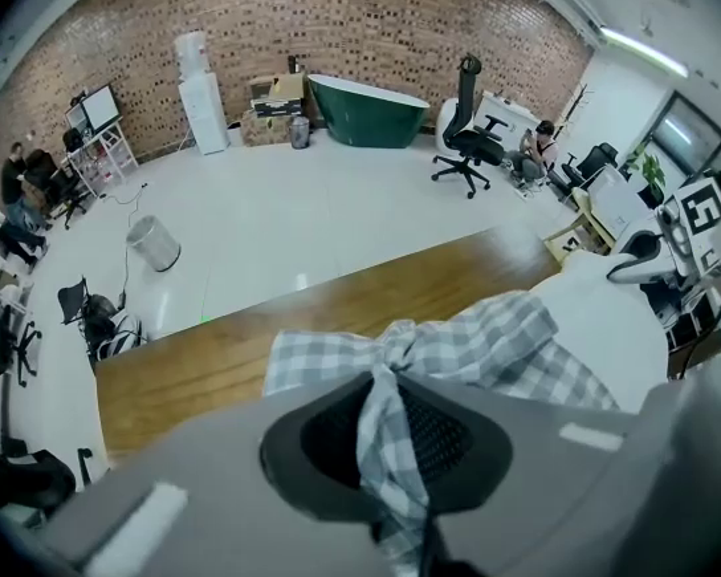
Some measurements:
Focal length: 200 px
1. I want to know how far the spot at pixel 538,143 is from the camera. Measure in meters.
roughly 1.665 meters
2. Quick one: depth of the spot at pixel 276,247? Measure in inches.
roughly 49.1 inches
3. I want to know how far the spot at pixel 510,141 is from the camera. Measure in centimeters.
roughly 210.1 centimeters
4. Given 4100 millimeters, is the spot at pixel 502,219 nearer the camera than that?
yes
